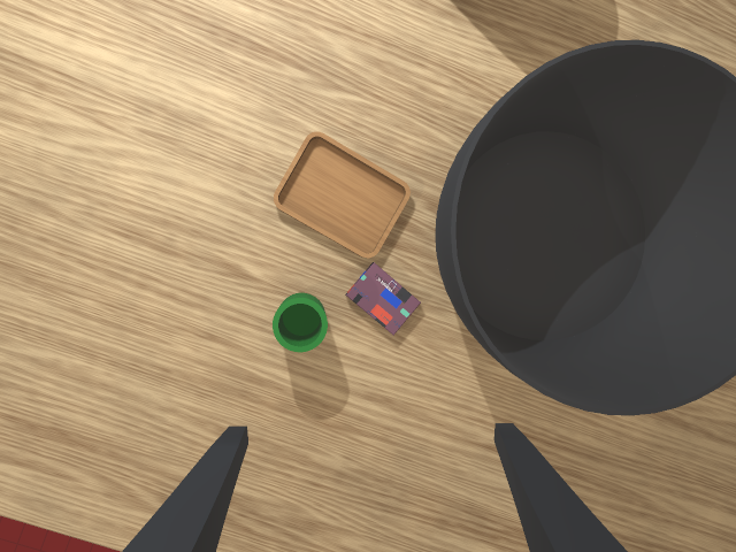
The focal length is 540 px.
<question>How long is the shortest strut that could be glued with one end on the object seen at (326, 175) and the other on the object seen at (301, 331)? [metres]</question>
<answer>roughly 0.053 m</answer>
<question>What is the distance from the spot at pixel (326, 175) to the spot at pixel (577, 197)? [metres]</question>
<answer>roughly 0.239 m</answer>
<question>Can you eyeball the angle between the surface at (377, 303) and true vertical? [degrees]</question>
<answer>roughly 90°</answer>
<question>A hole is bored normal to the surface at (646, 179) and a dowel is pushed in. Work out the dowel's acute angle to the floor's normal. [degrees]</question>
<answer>roughly 69°</answer>
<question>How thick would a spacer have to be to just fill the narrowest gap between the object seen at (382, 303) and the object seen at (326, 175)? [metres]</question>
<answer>roughly 0.005 m</answer>
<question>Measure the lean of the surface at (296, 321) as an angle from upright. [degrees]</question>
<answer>roughly 90°</answer>
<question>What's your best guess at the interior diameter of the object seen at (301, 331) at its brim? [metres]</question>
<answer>roughly 0.035 m</answer>
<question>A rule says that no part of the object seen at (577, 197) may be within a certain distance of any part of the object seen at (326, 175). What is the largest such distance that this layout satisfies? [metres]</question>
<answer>roughly 0.030 m</answer>
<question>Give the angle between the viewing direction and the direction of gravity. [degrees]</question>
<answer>roughly 6°</answer>
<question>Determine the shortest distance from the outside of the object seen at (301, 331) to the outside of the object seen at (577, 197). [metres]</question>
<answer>roughly 0.098 m</answer>
